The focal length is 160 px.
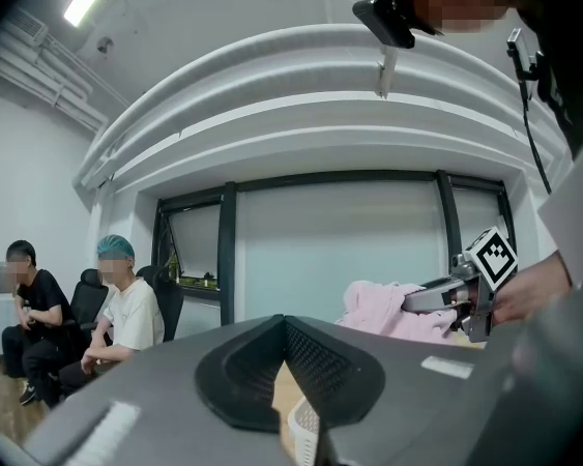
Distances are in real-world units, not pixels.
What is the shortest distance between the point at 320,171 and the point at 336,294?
0.894 metres

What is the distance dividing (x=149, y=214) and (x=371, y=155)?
2.041 m

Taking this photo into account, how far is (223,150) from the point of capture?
976 millimetres

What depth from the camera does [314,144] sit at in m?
0.845

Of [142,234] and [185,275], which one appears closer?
[142,234]

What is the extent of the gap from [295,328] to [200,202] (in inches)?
57.48

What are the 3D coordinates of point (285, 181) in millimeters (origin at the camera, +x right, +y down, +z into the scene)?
(-45, -394, 1169)

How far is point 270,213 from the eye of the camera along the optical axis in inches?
48.04

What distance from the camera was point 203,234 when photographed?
55.64 inches

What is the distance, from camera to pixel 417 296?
0.195 m

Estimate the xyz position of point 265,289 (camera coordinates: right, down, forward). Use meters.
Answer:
(-0.194, 0.428, 1.125)

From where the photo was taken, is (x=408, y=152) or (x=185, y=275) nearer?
(x=408, y=152)

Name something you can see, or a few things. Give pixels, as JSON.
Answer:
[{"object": "garment", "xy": [381, 311]}, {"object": "basket", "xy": [303, 439]}]

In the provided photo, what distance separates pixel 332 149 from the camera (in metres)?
0.858

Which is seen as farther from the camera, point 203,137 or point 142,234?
point 142,234

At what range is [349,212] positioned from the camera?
1.111m

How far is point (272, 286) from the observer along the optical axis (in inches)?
44.10

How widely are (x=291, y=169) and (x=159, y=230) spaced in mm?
1506
